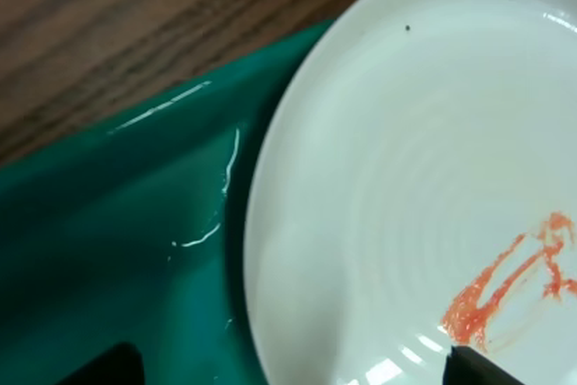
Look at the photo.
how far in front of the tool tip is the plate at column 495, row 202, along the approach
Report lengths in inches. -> 3.3 in
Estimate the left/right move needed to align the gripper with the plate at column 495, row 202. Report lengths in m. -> Right: 0.077 m
